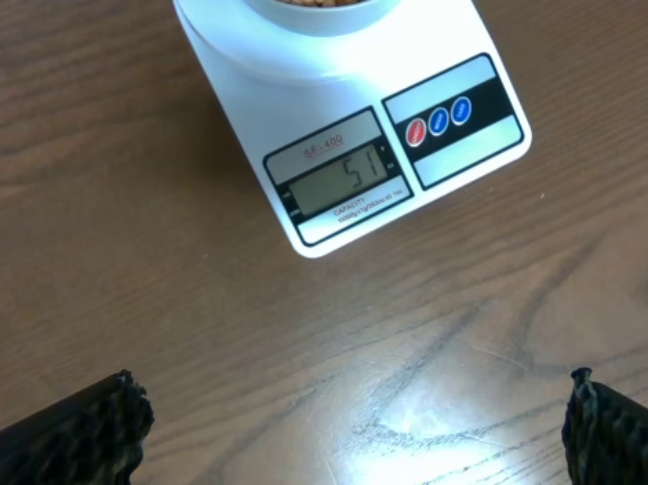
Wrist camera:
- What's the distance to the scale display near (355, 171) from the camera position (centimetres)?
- Its depth is about 24.9 cm.
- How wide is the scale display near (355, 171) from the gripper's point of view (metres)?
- Close to 0.020 m.
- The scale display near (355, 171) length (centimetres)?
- around 5.2 cm
